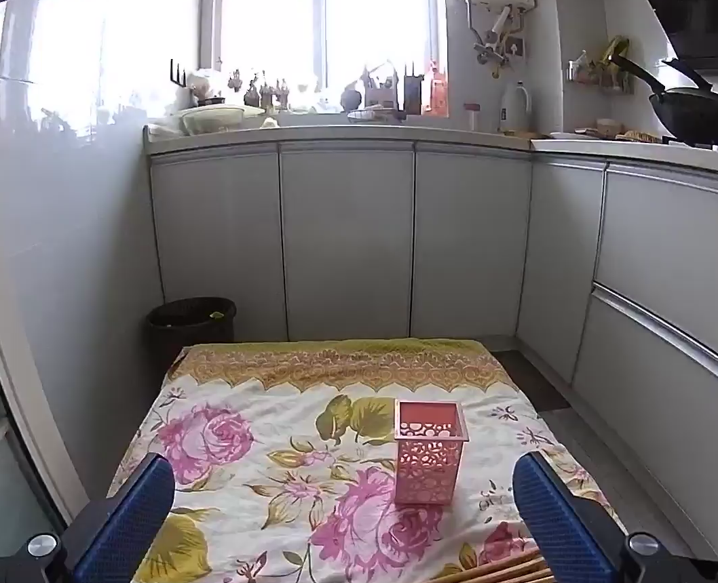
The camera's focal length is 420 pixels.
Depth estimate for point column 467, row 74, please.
approx. 164.6cm

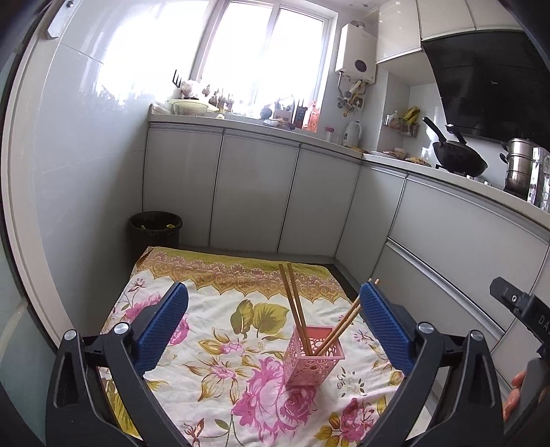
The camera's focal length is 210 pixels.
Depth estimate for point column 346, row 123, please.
approx. 155.7cm

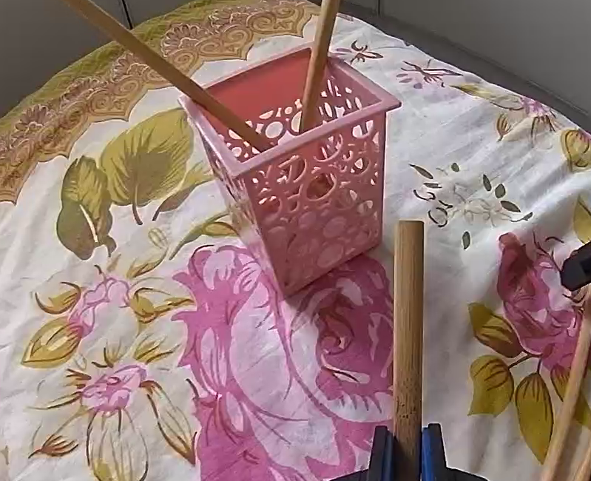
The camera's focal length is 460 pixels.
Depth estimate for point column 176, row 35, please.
approx. 46.8cm

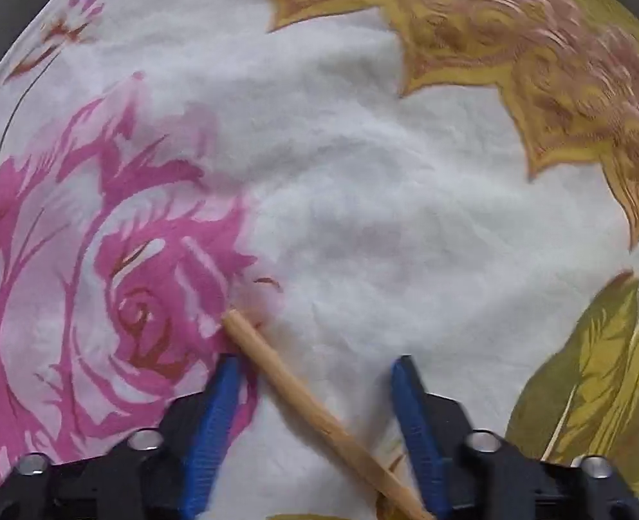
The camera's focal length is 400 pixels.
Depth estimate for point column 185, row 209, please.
approx. 12.9cm

